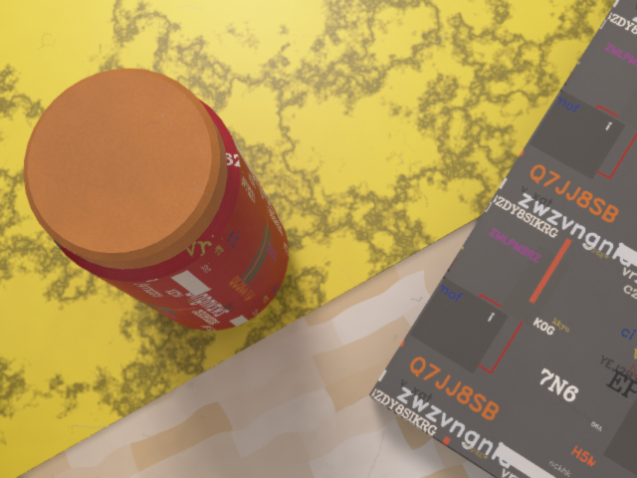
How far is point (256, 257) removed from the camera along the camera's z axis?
1.144 ft

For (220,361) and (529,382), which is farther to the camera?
(220,361)

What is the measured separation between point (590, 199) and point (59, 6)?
0.24 metres

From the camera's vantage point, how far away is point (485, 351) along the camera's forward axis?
0.38m

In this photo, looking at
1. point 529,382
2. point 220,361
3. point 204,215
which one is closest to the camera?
point 204,215

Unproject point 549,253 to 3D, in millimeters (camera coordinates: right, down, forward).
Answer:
(87, 5, 384)

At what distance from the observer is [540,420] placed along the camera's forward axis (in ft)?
1.22

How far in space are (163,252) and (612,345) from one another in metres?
0.18

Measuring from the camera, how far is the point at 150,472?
403 millimetres

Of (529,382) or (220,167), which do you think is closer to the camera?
(220,167)

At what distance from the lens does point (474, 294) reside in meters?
0.38

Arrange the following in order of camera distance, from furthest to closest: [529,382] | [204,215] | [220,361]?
[220,361], [529,382], [204,215]

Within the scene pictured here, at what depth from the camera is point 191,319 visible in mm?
374

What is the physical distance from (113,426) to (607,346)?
0.20 meters

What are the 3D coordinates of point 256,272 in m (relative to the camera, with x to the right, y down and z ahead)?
(-0.022, 0.012, 0.359)

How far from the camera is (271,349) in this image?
16.11 inches

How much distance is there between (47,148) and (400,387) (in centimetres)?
16.2

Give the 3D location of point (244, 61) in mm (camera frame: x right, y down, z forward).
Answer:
(-32, -76, 436)

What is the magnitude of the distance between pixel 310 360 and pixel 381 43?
0.450 feet

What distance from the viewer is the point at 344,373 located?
404 millimetres

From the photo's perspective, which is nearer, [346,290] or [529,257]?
[529,257]

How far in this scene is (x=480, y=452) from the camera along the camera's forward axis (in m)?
0.37
